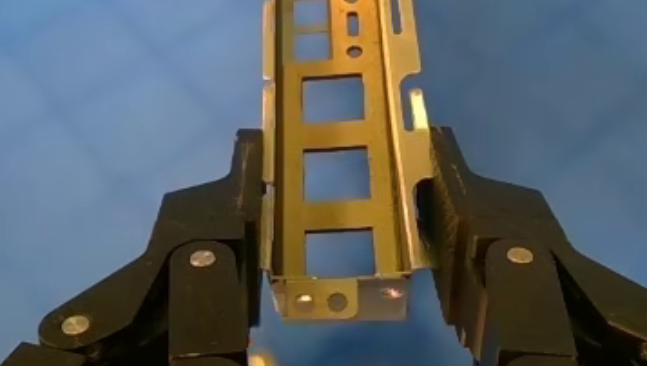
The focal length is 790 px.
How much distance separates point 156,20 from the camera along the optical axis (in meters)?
0.24

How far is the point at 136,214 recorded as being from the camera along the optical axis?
0.20 metres

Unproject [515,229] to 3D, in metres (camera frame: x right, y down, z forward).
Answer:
(0.031, 0.007, 0.130)

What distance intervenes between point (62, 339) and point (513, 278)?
0.06 metres

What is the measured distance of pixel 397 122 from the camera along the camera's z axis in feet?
0.53

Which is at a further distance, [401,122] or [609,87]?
[609,87]

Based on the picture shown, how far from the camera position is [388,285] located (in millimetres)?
151

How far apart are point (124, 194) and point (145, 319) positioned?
9.9 cm

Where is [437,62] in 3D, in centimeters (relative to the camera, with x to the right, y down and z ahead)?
(3.3, -3.5, 22.7)

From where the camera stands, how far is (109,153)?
21.5cm

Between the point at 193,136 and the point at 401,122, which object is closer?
the point at 401,122

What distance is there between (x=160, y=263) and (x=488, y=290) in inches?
1.96

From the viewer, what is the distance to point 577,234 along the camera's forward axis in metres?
0.20

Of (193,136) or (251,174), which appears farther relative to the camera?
(193,136)

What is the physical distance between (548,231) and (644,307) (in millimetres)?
22

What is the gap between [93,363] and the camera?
0.337ft

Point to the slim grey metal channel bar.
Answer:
[336, 80]

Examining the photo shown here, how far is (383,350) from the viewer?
0.611 ft
